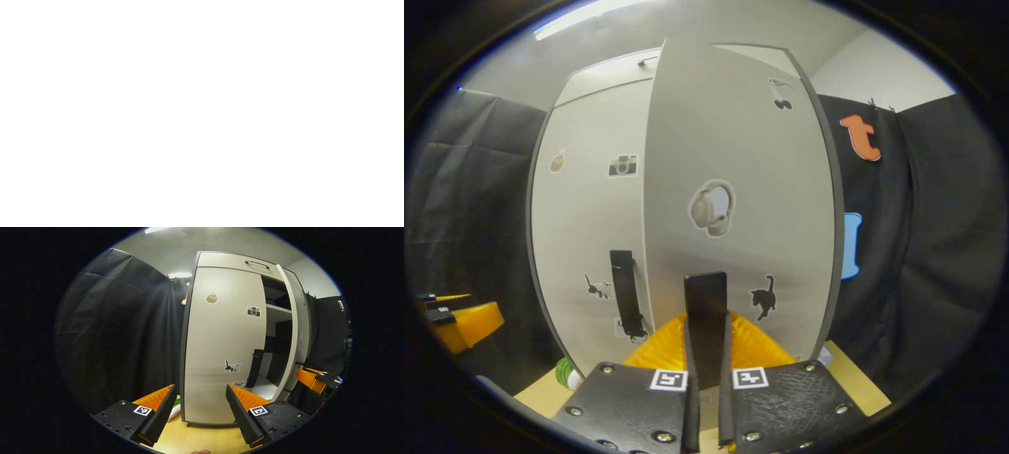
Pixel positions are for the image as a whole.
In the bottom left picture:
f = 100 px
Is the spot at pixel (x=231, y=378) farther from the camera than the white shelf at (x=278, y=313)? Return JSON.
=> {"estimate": false}
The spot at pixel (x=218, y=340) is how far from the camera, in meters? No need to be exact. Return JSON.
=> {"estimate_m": 0.30}
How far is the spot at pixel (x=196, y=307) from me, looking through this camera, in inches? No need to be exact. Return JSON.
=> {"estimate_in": 12}
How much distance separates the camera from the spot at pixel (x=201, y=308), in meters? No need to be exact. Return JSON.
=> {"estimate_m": 0.29}
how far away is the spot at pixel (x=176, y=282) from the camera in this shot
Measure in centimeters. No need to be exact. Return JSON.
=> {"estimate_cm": 92}
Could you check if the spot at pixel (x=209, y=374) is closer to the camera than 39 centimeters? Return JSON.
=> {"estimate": true}
